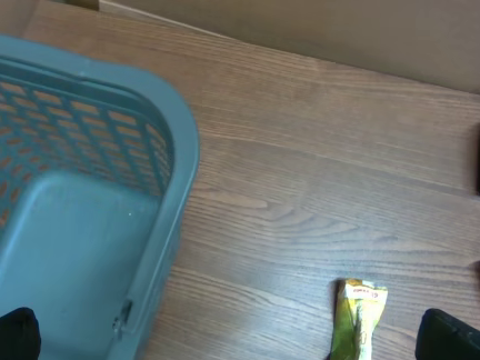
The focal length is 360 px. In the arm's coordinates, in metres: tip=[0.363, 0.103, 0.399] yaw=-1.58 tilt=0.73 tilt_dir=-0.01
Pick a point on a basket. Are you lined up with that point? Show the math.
Basket: at (31, 140)
Going straight down, the gripper lands at: (221, 308)
Gap right in the image ~ -0.225 m
Gap up in the image ~ 0.189 m
Image right, in the arm's axes = (cos(yaw), sin(yaw)) = (cos(-1.58), sin(-1.58)) = (-0.009, -1.000)
Image up, in the arm's axes = (-sin(yaw), cos(yaw)) = (1.000, -0.009)
Move = gap right * image right + gap up * image up = -0.225 * (-0.009, -1.000) + 0.189 * (1.000, -0.009) = (0.191, 0.223) m
Target = tip + move = (0.363, 0.103) + (0.191, 0.223) = (0.554, 0.326) m
Length of the move = sqrt(0.191**2 + 0.223**2) = 0.294 m
Lined up (within 0.02 m)? 0.294 >= 0.02, so no
